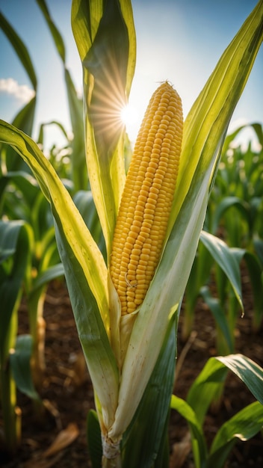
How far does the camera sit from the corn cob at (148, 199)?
I'd say 0.266 m.

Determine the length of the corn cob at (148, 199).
0.180 m end to end.

